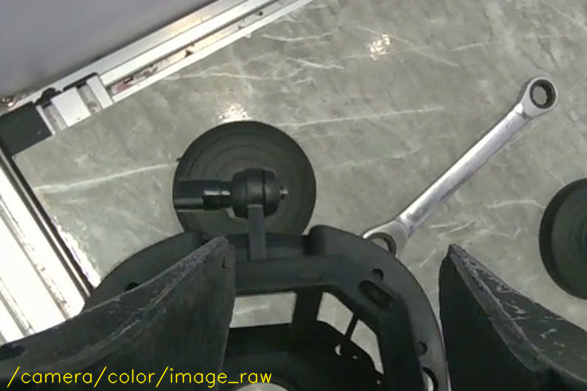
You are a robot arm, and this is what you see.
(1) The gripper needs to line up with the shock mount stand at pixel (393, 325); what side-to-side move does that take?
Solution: Just about 1.5 centimeters to the right.
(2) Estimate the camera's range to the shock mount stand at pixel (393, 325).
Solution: About 16.2 centimeters.
